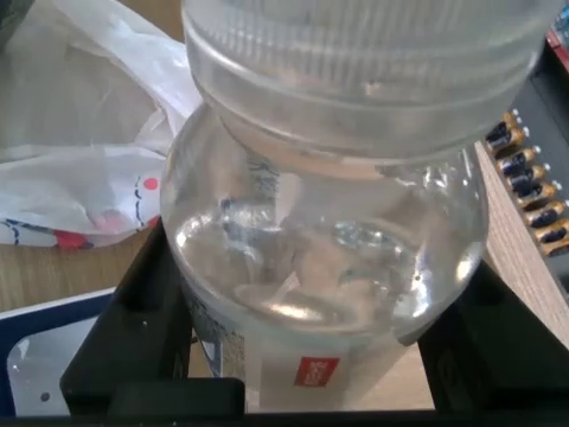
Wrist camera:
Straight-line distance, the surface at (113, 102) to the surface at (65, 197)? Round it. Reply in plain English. 5 inches or so.
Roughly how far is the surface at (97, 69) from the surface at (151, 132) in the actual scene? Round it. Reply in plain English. Approximately 4 inches.
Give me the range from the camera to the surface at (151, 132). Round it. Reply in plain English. Roughly 13 inches from the viewpoint.
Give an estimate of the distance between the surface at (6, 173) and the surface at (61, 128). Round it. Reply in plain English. Looks like 4 inches.
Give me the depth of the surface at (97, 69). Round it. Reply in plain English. 14 inches or so.
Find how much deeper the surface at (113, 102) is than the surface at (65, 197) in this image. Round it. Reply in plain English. 3 inches behind.
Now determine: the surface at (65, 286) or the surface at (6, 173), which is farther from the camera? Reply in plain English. The surface at (65, 286) is further.
